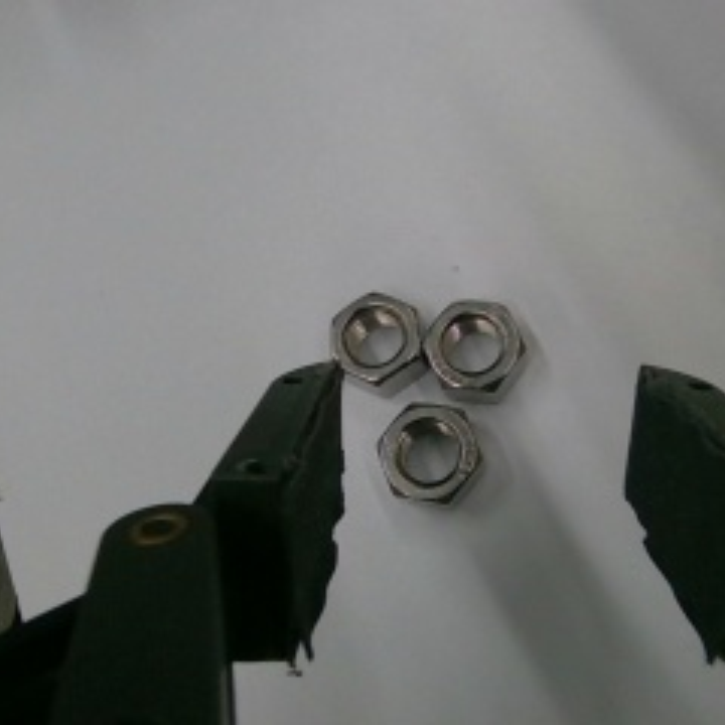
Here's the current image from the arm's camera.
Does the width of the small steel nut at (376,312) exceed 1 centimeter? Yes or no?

yes

